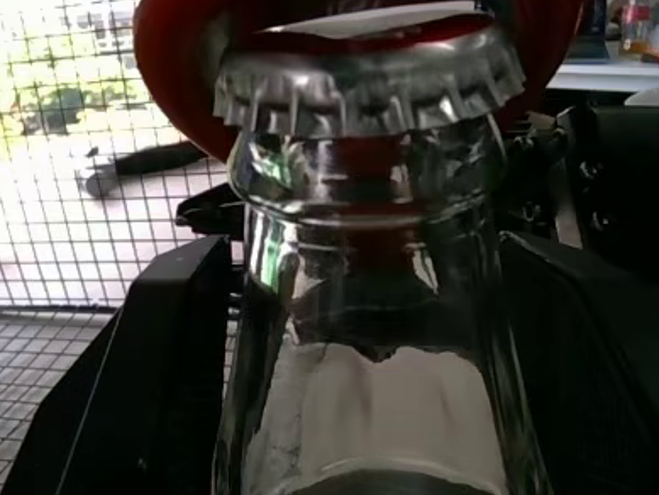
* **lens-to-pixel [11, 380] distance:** 32.8 centimeters
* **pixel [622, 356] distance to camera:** 6.7 centimeters
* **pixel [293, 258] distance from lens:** 7.8 centimeters
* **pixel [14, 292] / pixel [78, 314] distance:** 6.1 centimeters
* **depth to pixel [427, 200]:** 7.5 centimeters
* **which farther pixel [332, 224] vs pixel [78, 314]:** Pixel [78, 314]
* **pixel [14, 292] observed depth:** 41.8 centimeters
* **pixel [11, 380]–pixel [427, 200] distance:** 31.3 centimeters
